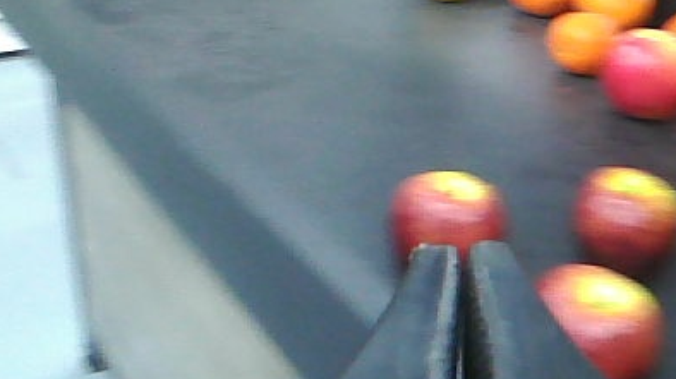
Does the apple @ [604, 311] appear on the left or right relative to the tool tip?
right
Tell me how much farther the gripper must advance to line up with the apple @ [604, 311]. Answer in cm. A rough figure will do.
28 cm
